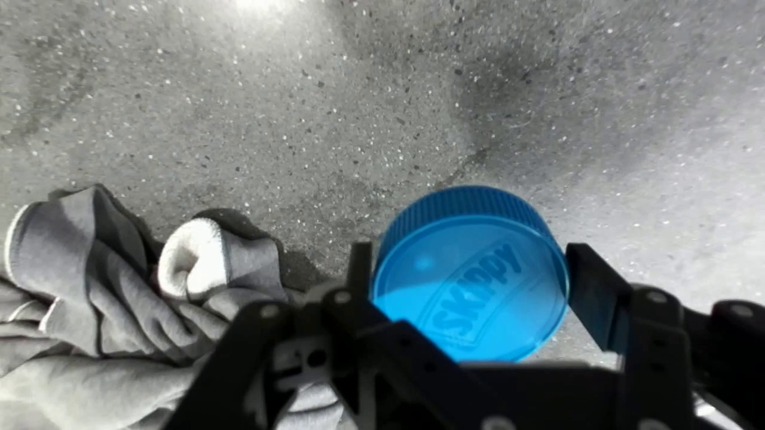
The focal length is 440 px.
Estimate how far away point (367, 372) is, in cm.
9.9
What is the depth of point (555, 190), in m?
0.31
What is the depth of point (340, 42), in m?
0.26
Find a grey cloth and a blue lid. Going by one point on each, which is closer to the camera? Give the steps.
Grey cloth: pixel (107, 344), depth ≈ 31.9 cm
Blue lid: pixel (471, 273), depth ≈ 15.0 cm
Compare the depths: 15.0 < 31.9
Answer: blue lid
